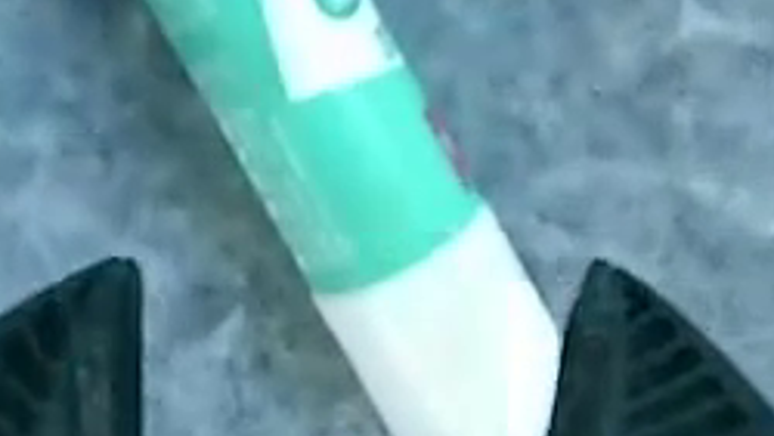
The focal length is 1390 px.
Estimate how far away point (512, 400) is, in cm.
12.8
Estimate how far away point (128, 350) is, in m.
0.117
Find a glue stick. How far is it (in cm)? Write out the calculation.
Pixel: (273, 69)
Opposite edges: (224, 132), (392, 39)
Size in pixels = √((392 - 224)² + (132 - 39)²) = 192 px
Physical size ≈ 1.8 cm
Distance from the camera = focal length × physical size / size in pixels = 1390 × 1.8 / 192 = 13.0 cm
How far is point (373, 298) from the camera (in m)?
0.127
